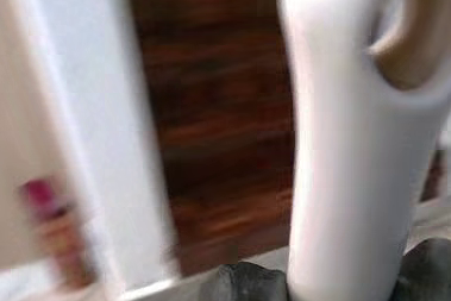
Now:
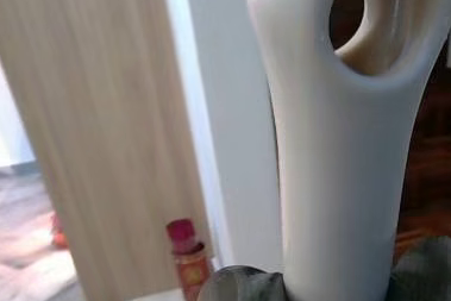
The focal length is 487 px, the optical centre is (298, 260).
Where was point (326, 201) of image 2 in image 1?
moved
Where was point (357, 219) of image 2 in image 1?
moved
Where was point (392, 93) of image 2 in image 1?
on the gripper
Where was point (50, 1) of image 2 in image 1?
out of view
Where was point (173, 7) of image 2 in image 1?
out of view
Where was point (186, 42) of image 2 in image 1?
out of view
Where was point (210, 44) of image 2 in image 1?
out of view
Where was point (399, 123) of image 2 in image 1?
on the gripper
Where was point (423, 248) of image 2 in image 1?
on the gripper
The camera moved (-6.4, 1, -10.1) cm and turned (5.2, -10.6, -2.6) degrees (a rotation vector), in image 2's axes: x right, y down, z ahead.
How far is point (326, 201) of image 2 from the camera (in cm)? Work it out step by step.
Match in image 1: it moved, so can't triangulate
Estimated depth ≈ 7.7 cm
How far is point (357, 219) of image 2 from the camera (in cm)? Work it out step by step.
Match in image 1: it moved, so can't triangulate
Estimated depth ≈ 8.0 cm
